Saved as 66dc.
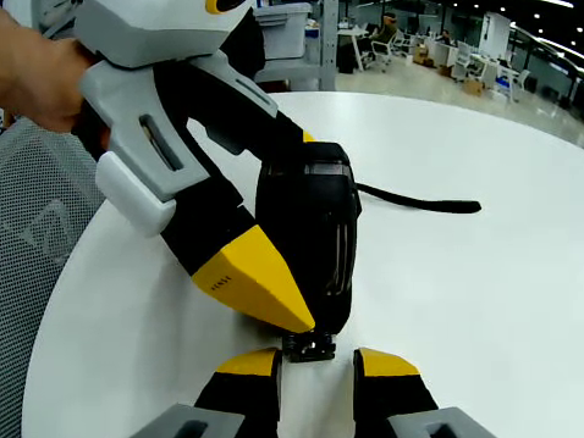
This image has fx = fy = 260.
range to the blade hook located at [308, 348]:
4.9 inches
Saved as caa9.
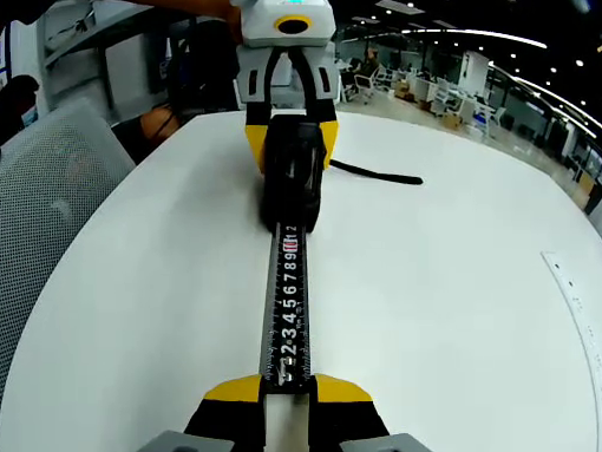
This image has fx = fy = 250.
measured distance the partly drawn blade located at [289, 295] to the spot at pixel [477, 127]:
203.6 inches
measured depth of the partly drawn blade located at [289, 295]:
5.9 inches
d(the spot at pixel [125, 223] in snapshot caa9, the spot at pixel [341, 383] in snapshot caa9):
9.8 inches
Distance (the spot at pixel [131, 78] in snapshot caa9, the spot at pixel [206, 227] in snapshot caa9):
95.1 inches
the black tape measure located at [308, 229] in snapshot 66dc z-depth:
4.1 inches
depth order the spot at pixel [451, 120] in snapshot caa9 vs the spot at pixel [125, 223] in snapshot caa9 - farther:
the spot at pixel [451, 120] in snapshot caa9
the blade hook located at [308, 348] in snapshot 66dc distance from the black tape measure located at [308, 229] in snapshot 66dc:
2.6 inches
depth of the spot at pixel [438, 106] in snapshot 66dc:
16.9 inches
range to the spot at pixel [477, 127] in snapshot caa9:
141.2 inches
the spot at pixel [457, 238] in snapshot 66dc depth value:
7.4 inches
